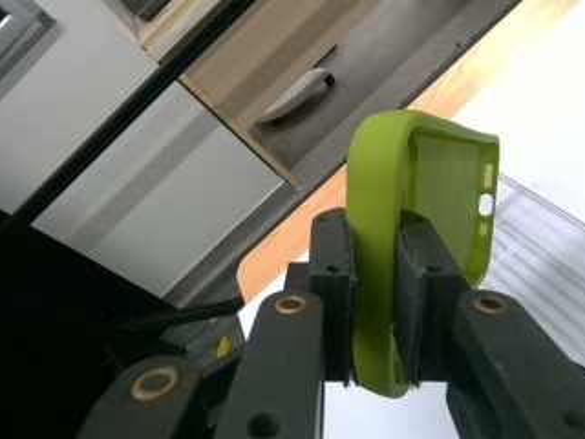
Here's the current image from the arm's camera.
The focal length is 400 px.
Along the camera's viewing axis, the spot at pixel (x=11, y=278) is 1.128 m out.
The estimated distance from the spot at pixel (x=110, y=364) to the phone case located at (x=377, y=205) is 1.374 m.
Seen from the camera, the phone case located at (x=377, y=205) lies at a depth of 0.093 m.
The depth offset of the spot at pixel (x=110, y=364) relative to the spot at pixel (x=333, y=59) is -0.771 m.
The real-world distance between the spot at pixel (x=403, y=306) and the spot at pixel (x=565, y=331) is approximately 0.215 m.
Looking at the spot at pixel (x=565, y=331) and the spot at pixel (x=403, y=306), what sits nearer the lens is the spot at pixel (x=403, y=306).
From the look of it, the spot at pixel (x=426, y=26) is 1.681 m from the camera.
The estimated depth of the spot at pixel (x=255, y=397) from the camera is 0.051 m.
